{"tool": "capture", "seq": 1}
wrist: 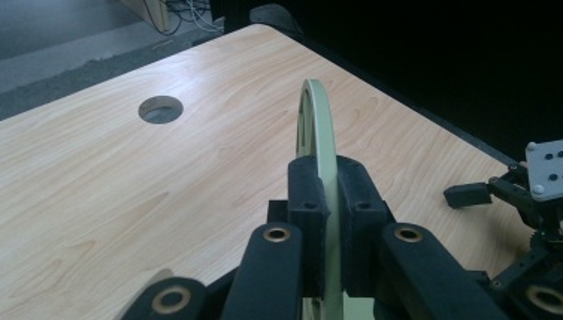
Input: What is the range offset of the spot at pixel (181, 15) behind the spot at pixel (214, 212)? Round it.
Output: 141 centimetres
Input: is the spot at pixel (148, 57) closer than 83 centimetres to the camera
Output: nope
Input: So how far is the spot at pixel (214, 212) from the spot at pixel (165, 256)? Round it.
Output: 6 centimetres
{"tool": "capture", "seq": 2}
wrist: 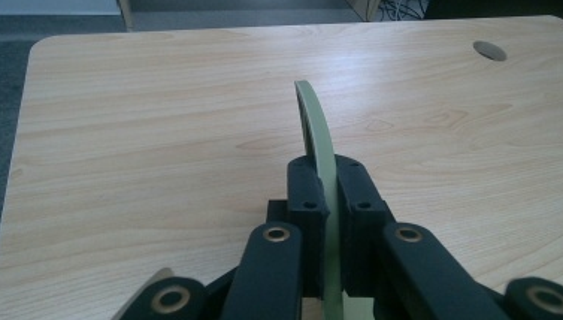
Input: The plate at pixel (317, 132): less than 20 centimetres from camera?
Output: yep
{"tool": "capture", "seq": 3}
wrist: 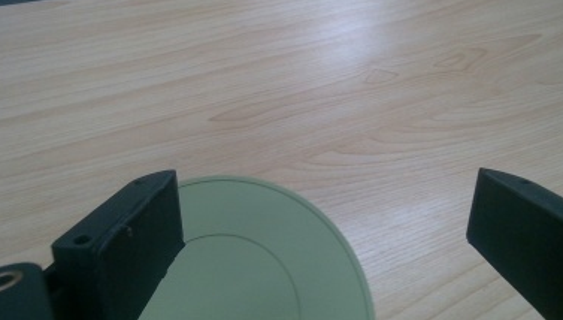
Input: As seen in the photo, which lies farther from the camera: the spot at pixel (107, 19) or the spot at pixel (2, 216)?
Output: the spot at pixel (107, 19)
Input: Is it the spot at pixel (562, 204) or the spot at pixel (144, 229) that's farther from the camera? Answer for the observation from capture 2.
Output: the spot at pixel (562, 204)
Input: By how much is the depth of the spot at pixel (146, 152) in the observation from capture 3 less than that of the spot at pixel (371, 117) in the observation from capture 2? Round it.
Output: 11 centimetres
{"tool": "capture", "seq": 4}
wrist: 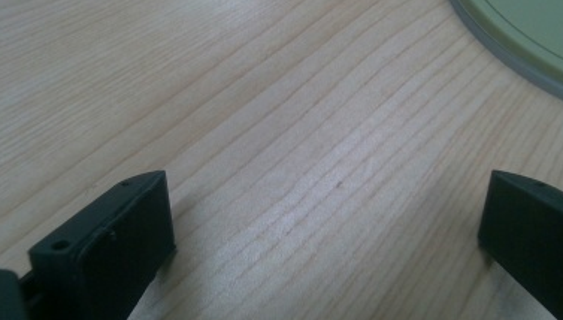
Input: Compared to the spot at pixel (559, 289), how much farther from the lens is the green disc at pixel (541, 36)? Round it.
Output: 5 centimetres
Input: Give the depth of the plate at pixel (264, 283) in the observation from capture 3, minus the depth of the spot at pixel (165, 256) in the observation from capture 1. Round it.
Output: -10 centimetres
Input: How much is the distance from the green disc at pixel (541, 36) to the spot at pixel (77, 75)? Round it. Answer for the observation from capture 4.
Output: 17 centimetres
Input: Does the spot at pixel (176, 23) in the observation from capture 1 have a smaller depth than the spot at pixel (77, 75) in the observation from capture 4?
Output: nope
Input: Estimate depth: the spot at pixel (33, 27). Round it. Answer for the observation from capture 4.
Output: 14 centimetres
